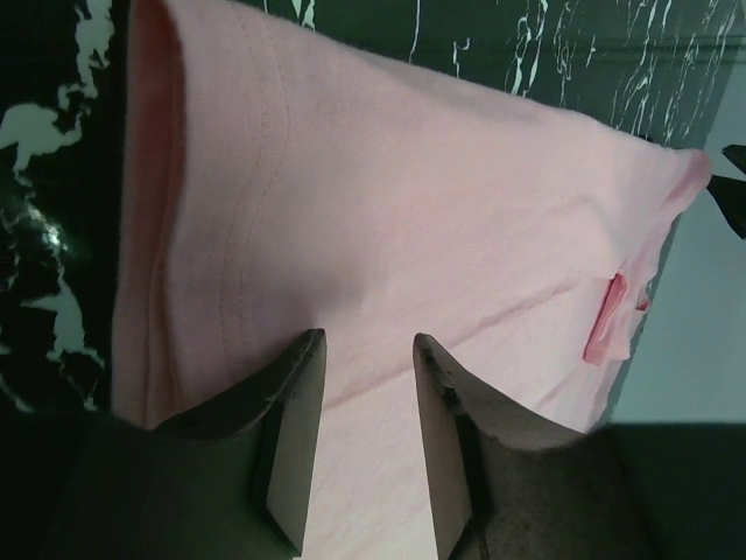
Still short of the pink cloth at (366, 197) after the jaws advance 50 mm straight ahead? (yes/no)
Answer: no
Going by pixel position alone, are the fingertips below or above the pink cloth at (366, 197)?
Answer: below
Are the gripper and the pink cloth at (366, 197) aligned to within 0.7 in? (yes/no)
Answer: no
